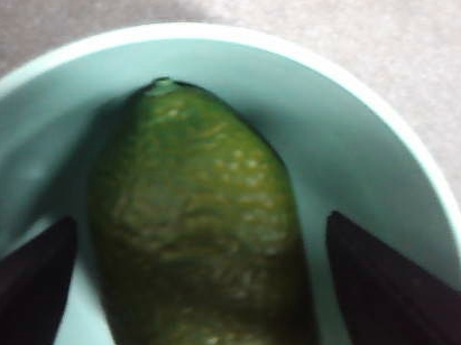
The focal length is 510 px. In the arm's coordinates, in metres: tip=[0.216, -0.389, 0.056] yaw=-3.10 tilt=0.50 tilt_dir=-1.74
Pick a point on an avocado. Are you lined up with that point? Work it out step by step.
Avocado: at (199, 224)
Where the gripper would land: (207, 229)
Error right in the picture ≈ -0.004 m
Error up in the picture ≈ 0.003 m
Picture right, in the arm's axes = (cos(yaw), sin(yaw)) = (cos(-3.10), sin(-3.10)) = (-0.999, -0.042)
Picture up, in the arm's axes = (-sin(yaw), cos(yaw)) = (0.042, -0.999)
Move = error right × picture right + error up × picture up = -0.004 × (-0.999, -0.042) + 0.003 × (0.042, -0.999) = (0.004, -0.003) m
Target = tip + move = (0.216, -0.389) + (0.004, -0.003) = (0.220, -0.392) m
Length of the move = √(0.004² + (-0.003)²) = 0.005 m
Lined up (within 0.02 m)? 0.005 < 0.02, so yes
